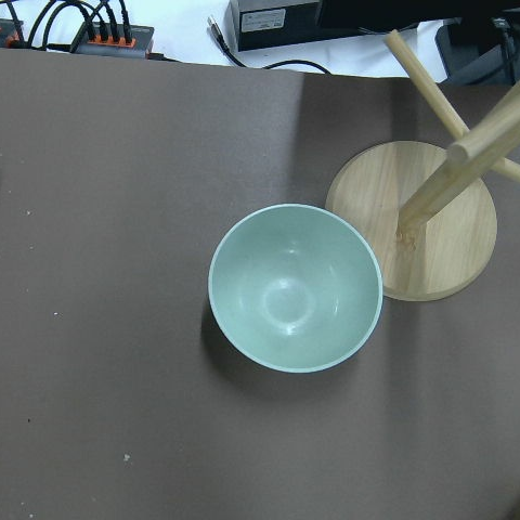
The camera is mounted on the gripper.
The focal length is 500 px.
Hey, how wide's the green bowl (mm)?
134
